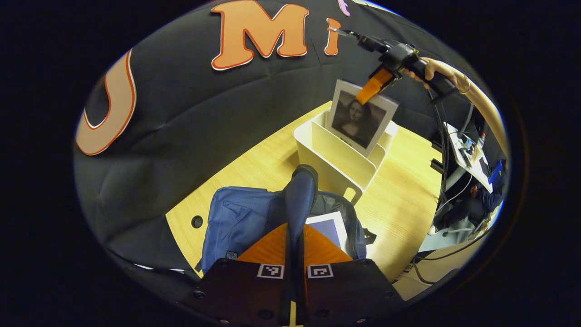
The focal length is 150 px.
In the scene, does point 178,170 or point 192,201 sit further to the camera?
point 192,201

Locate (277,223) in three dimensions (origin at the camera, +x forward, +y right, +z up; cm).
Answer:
(32.2, -2.9, -15.5)

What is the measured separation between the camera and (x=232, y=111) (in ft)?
1.257

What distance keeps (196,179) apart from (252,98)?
1.218 ft

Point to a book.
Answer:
(329, 227)

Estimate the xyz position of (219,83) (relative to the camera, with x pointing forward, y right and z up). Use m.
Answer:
(0.281, -0.178, 0.238)

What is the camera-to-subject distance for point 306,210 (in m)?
0.138

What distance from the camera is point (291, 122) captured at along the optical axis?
2.258 feet

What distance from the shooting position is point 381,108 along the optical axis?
252 millimetres

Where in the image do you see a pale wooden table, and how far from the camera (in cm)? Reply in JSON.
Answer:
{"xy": [404, 200], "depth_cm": 36.9}

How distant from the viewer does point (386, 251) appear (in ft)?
0.906

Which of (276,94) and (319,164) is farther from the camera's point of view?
(276,94)

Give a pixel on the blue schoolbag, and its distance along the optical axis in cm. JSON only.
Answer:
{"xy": [240, 218], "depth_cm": 32.1}

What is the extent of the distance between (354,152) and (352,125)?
0.267 ft

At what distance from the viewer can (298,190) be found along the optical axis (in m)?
0.154

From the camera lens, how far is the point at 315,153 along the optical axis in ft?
1.104

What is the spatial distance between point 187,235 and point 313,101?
2.941 feet

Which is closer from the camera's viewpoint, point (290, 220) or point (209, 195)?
point (290, 220)

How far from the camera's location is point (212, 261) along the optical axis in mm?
229

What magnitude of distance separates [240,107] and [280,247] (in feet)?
1.428
